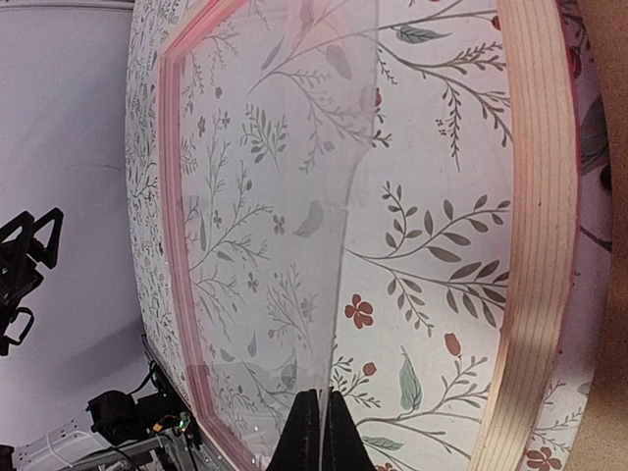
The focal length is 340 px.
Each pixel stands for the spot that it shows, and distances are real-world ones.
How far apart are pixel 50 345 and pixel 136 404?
258 mm

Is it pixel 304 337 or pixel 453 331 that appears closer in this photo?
pixel 453 331

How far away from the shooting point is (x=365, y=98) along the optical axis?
130 mm

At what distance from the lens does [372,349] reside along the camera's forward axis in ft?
0.480

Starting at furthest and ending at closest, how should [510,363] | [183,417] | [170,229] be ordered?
1. [183,417]
2. [170,229]
3. [510,363]

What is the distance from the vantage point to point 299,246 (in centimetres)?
17.6

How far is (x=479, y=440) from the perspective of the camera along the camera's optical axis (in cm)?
10.5

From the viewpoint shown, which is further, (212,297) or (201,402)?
(201,402)

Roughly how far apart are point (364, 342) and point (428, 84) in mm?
114

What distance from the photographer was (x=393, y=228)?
0.424ft

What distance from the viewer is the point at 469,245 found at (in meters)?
0.106

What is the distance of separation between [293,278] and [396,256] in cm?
7.1

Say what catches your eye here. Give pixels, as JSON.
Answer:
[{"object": "clear pane", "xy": [294, 196]}]

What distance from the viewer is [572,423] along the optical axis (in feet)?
0.251

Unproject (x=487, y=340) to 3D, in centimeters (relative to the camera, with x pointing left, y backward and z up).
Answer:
(-6.0, -10.3, -3.7)

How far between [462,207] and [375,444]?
13.0 centimetres

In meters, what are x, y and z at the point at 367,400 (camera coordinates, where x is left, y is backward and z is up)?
(-0.026, -0.153, -0.084)

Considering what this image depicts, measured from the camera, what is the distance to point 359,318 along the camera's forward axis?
0.492ft
